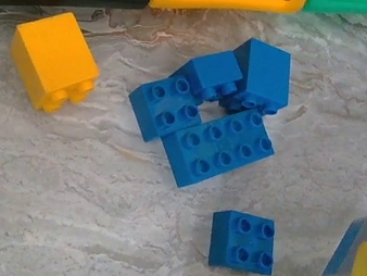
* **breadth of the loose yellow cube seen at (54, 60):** 4.1 cm
